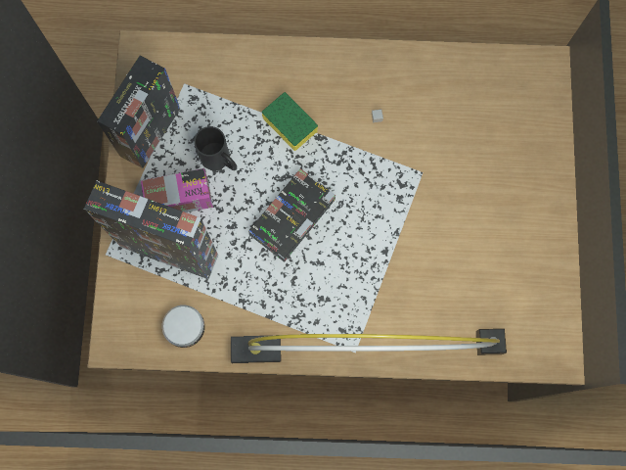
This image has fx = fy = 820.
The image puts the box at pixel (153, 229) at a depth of 1.44 meters.
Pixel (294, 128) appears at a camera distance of 1.78 meters.
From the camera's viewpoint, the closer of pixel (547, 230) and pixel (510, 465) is pixel (547, 230).
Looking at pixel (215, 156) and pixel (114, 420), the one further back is pixel (114, 420).
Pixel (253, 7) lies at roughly 2.61 meters from the camera.
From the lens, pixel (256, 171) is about 1.79 meters away.
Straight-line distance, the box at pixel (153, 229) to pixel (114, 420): 1.05 meters.
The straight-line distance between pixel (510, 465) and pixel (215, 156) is 1.24 meters.
